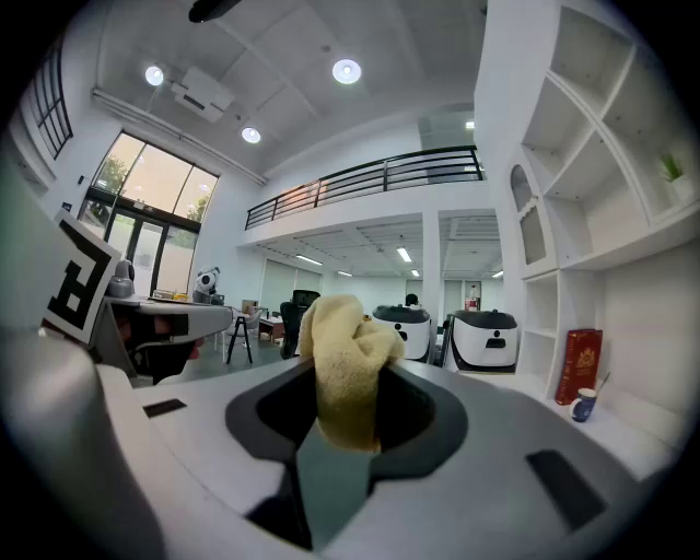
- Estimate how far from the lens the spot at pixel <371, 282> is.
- I'd say 6.0 m.
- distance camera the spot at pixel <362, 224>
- I'd estimate 2.7 m.
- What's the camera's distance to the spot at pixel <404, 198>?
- It's about 2.2 m away.
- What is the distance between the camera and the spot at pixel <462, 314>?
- Depth: 1.2 m.
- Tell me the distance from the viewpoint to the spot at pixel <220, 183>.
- Maybe 3.6 m.
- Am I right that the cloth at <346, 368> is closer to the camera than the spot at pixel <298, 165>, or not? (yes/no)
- yes
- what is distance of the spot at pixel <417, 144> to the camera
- That's 2.5 m.
